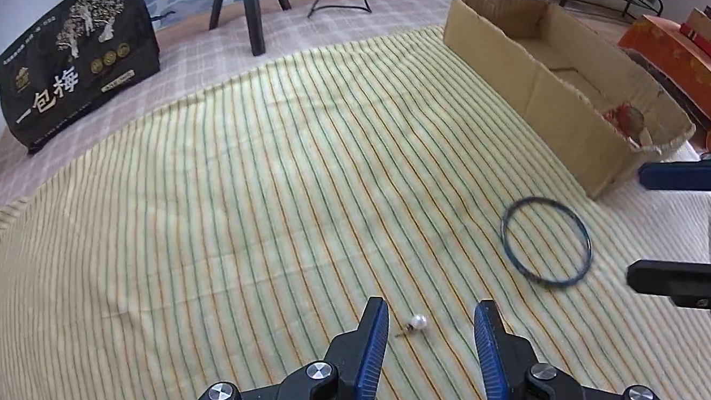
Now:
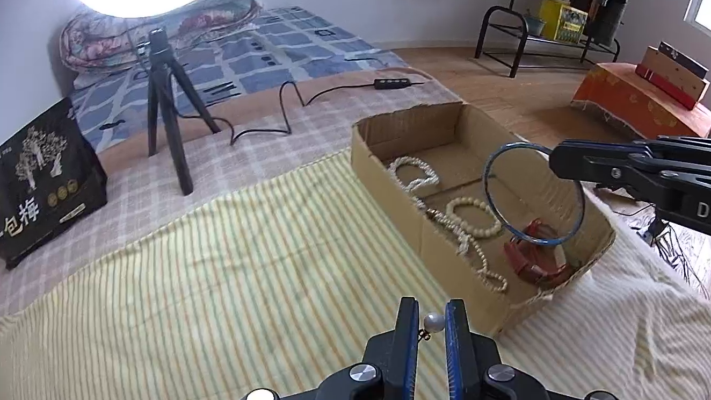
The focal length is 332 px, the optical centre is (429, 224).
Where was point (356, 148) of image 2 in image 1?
[458, 14]
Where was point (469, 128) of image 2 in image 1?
[552, 25]
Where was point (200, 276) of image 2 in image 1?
[284, 115]
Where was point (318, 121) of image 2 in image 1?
[398, 6]
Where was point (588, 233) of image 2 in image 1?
[666, 127]
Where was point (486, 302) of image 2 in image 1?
[601, 148]
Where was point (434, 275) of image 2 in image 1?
[540, 131]
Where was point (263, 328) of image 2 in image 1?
[365, 159]
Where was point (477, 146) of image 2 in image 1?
[558, 43]
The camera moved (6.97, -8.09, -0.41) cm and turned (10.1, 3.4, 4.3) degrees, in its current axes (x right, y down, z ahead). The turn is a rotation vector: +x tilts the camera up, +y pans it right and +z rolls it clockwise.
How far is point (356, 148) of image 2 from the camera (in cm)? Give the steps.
Match in image 1: (458, 14)
Lens distortion: too large to triangulate
Depth ≈ 32.5 cm
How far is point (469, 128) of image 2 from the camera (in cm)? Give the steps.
Match in image 1: (552, 25)
Lens distortion: too large to triangulate
Depth ≈ 41.3 cm
